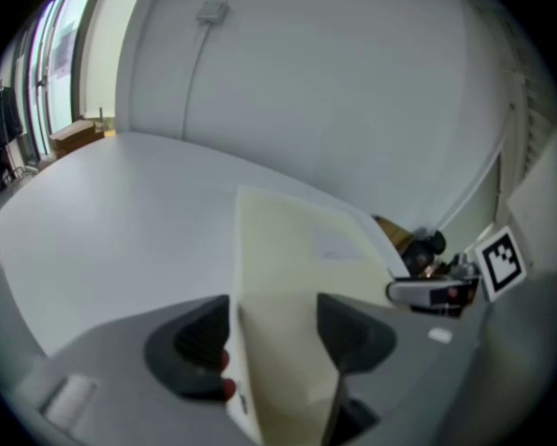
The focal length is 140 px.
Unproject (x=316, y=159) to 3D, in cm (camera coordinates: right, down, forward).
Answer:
(16.0, -26.8, 55.7)

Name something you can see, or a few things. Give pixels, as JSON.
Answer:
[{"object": "folder", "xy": [295, 258]}]

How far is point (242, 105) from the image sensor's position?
41.0cm

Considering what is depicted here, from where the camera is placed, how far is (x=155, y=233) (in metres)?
0.17

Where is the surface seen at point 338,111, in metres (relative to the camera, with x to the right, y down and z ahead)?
(0.229, -0.420, 0.431)

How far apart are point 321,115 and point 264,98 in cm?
21.8

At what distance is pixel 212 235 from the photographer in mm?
218

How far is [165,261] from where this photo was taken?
0.16m

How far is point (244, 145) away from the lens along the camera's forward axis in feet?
1.66

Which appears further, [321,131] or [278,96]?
[321,131]

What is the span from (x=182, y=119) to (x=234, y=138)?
22.6 centimetres

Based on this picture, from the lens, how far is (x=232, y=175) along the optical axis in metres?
0.37

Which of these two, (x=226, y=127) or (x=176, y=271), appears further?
(x=226, y=127)

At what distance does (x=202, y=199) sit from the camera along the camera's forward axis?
26.6 centimetres

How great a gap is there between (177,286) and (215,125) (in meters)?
0.55

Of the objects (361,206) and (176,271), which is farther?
(361,206)

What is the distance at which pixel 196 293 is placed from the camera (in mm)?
148

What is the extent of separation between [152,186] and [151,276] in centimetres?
20.4
